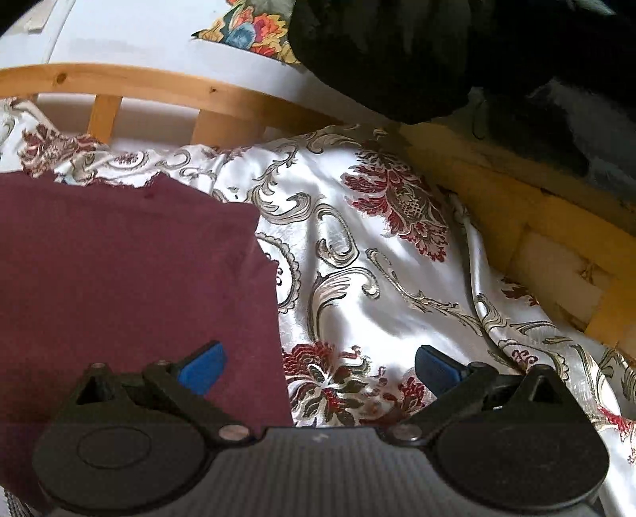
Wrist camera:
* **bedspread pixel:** <378, 247>
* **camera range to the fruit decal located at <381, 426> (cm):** Not visible.
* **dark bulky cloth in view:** Yep.
